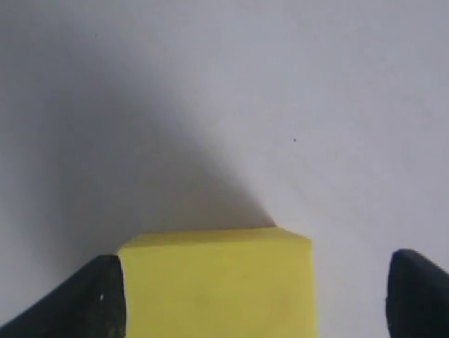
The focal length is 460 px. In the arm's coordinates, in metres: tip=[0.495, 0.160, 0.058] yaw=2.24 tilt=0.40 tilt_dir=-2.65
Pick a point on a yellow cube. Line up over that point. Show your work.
Yellow cube: at (222, 323)
Going straight down, the gripper lands at: (249, 270)
Gap right in the picture ≈ -0.008 m
Gap up in the picture ≈ -0.015 m
Picture right, in the arm's axes = (cos(yaw), sin(yaw)) = (cos(2.24), sin(2.24)) = (-0.620, 0.784)
Picture up, in the arm's axes = (-sin(yaw), cos(yaw)) = (-0.784, -0.620)
Move = gap right × picture right + gap up × picture up = -0.008 × (-0.620, 0.784) + (-0.015) × (-0.784, -0.620) = (0.017, 0.003) m
New position = tip + move = (0.495, 0.160) + (0.017, 0.003) = (0.512, 0.163) m
Distance to move = √(0.017² + 0.003²) = 0.017 m
Lined up before the move (within 0.02 m)? 0.017 < 0.02, so yes
